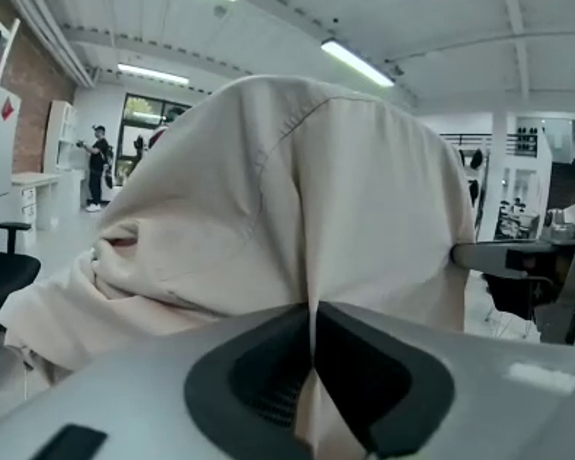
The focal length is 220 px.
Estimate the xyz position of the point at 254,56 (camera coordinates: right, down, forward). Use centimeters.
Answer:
(-59.5, -266.5, 277.1)

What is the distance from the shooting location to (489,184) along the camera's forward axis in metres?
2.498

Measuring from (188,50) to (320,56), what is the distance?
213.3 cm

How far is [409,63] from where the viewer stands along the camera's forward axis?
2.151 m

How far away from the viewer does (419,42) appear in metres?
1.703

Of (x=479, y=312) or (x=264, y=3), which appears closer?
(x=264, y=3)

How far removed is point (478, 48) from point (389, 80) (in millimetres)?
1166

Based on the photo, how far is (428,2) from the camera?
107.7 cm

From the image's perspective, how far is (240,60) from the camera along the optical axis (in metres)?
2.955

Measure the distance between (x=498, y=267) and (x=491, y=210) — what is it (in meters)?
3.725

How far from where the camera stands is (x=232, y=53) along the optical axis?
2.728 meters

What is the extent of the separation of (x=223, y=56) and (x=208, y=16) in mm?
1023

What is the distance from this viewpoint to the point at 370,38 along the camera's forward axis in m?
1.884

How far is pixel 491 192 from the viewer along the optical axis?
2.505 m

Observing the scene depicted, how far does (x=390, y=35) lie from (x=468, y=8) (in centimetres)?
93.3

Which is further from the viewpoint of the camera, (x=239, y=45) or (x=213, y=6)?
(x=239, y=45)

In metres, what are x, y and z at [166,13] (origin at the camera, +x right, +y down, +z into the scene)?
(-1.592, -2.523, 1.753)

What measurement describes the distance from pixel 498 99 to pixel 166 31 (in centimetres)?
507.4

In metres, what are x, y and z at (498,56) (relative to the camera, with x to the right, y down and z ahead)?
(2.426, -1.919, 1.349)

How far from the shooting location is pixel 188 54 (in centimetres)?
278.5
